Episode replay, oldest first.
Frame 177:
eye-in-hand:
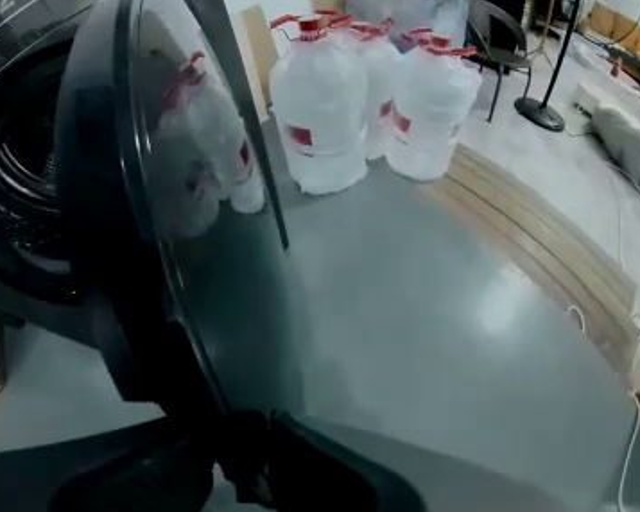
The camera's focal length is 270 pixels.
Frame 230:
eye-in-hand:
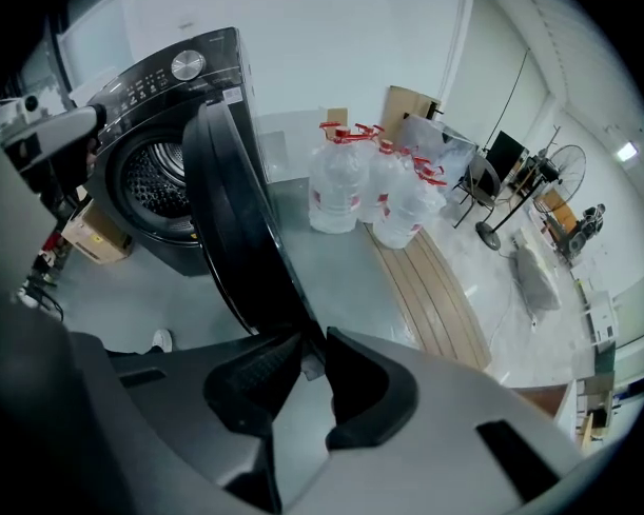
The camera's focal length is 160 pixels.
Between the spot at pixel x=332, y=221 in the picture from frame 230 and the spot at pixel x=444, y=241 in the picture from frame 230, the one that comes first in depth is the spot at pixel x=332, y=221 in the picture from frame 230.
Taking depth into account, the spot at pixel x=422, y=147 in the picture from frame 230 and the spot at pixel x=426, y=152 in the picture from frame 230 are 6 centimeters apart.
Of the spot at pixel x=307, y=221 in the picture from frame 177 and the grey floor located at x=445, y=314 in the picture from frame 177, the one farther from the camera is the spot at pixel x=307, y=221 in the picture from frame 177.
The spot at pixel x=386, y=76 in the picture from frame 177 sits 91 centimeters from the camera.
